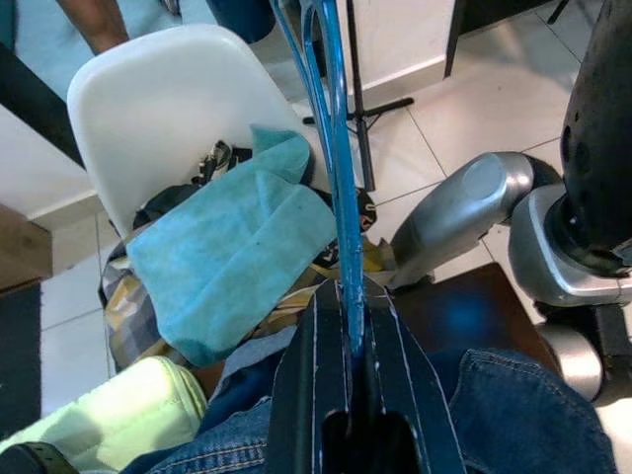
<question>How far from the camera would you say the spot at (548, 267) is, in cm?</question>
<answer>That's 35.1 cm.</answer>
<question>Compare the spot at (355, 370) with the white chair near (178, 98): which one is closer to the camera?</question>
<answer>The spot at (355, 370) is the nearer one.</answer>
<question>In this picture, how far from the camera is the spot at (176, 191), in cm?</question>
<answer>60.9 cm from the camera.</answer>
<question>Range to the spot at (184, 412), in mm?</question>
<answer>About 361 mm from the camera.</answer>
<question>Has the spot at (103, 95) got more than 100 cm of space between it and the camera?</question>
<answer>No</answer>
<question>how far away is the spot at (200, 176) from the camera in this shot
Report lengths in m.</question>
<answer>Approximately 0.581 m.</answer>
